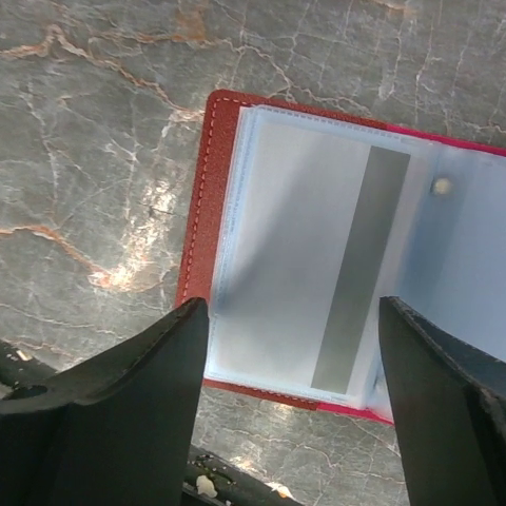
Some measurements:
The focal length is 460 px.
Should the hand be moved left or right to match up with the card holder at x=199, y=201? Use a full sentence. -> To reach the card holder at x=199, y=201, the hand has to go left.
